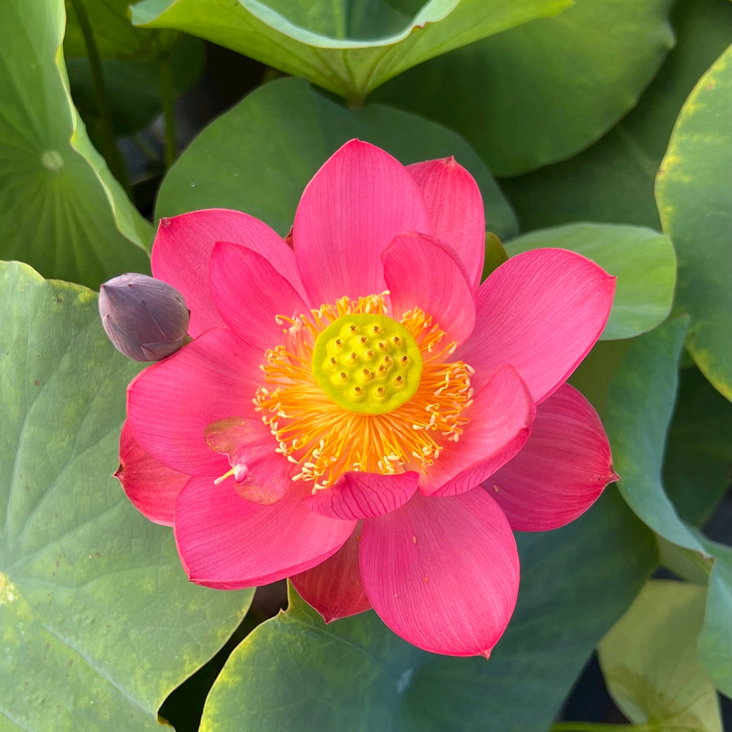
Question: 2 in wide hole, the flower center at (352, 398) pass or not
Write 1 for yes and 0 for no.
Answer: 0

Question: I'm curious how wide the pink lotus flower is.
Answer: About 6.6 in.

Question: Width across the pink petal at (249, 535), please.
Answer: 1.7 in or so.

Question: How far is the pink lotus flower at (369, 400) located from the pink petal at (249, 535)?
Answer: That's roughly 2.4 in.

